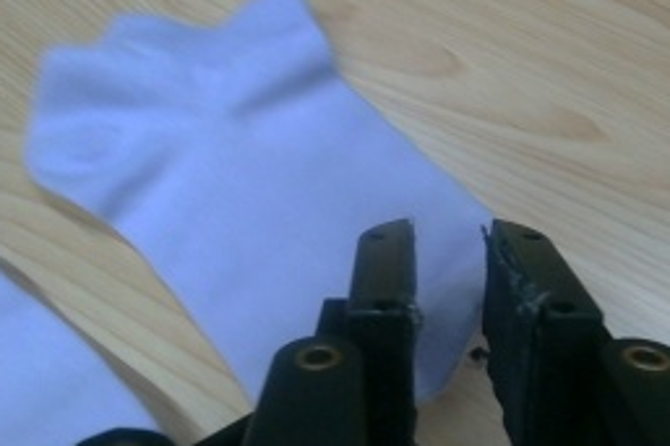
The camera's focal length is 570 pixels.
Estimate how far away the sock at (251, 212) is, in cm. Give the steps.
True size ≈ 8.1 cm
Edges: (172, 291), (363, 103)
Size in the image = √((363 − 172)² + (291 − 103)²) = 268 px
Depth = focal length × true size ÷ size in the image = 570 × 8.1 ÷ 268 = 17.2 cm
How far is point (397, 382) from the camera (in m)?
0.077
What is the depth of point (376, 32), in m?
0.191
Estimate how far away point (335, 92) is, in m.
0.182
